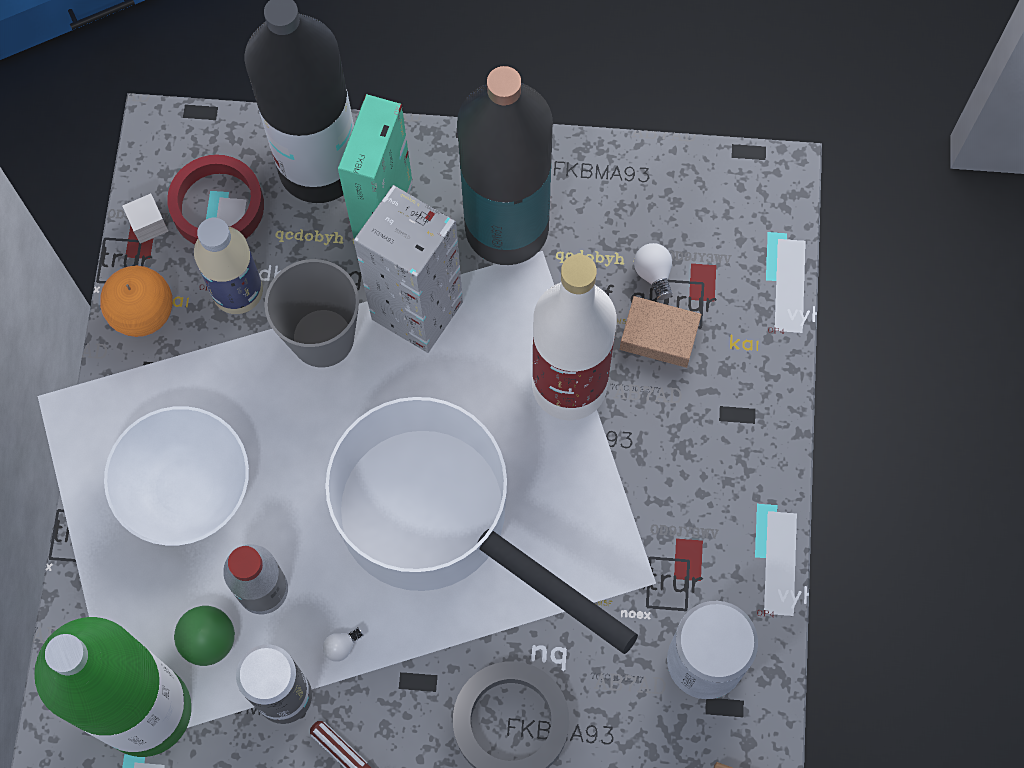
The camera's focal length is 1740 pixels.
At what distance from the camera does the bottle at <227, 267> appear? No need to be exact. Spell it out.

one hundred sixty-eight centimetres

Which is further off, pixel <986, 113> or the bulb at <340, 644>?

pixel <986, 113>

depth of the box at <410, 268>
No need to be exact. Spell it out.

one hundred fifty-eight centimetres

Please tell me the depth of pixel <217, 183> as seen from the camera. No need to be exact. Spell it out.

one hundred eighty-three centimetres

